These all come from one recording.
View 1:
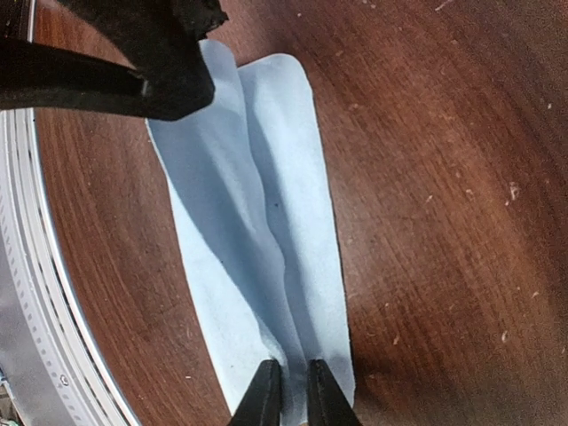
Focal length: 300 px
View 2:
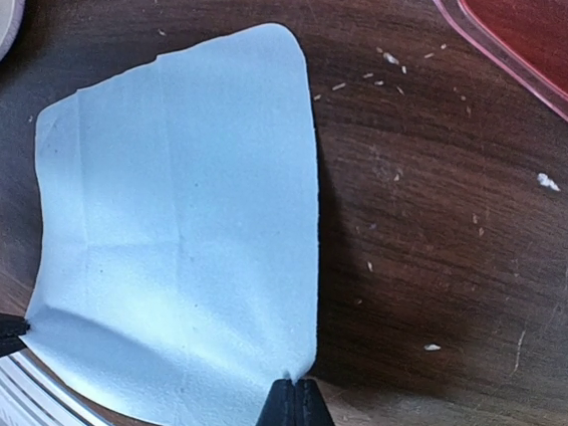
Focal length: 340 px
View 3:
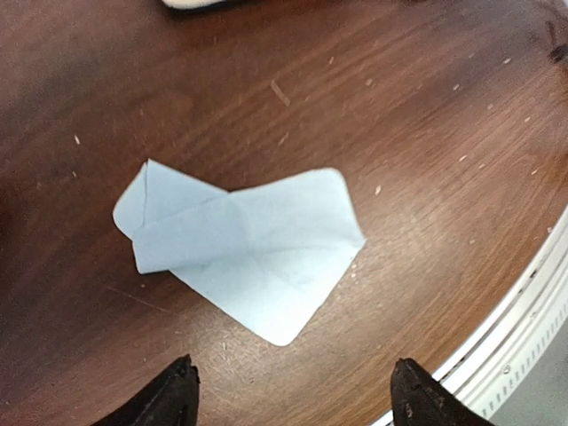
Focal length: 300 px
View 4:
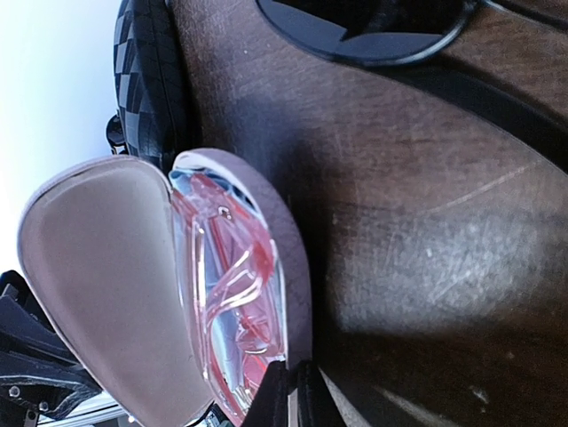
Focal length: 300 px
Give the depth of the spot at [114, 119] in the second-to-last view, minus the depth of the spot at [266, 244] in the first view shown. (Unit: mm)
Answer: 58
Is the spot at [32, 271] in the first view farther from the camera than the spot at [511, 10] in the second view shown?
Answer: Yes.
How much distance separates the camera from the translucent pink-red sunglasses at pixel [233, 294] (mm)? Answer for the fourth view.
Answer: 98
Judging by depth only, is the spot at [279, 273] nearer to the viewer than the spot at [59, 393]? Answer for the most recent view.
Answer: Yes.
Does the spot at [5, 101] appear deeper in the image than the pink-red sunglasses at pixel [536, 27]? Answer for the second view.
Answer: Yes.
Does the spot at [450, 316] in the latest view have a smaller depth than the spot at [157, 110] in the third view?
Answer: Yes.
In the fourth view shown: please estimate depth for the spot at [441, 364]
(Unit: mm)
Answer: 49
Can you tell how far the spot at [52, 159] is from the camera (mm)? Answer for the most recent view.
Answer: 447
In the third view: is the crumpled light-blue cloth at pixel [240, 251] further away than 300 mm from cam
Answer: No.
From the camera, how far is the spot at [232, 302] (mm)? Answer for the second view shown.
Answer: 109
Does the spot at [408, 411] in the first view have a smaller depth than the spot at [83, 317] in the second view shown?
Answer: Yes.
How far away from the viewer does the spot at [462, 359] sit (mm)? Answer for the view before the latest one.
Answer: 214
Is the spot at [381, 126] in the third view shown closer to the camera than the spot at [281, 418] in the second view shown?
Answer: No.
